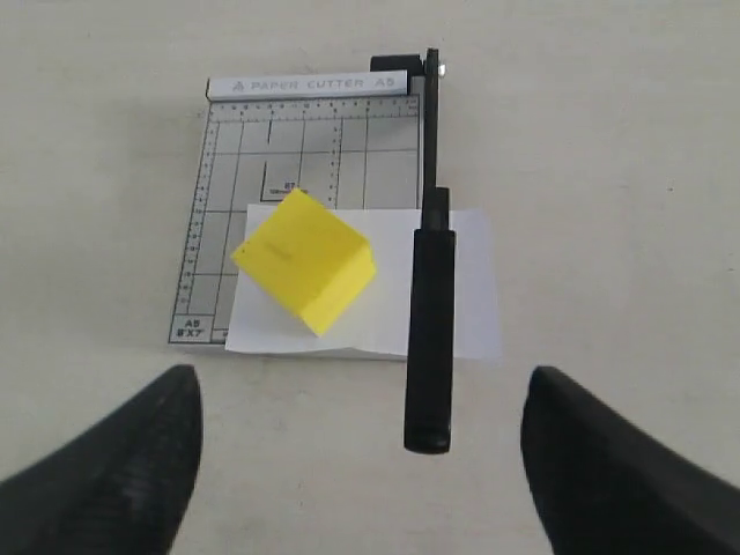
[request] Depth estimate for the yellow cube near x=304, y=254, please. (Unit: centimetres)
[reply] The depth is 34.2 centimetres.
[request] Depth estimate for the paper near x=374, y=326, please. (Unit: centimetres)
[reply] The depth is 38.1 centimetres.
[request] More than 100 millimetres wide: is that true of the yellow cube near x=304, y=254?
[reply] No
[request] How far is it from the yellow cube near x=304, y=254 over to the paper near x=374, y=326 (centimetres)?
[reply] It comes to 7.5 centimetres.
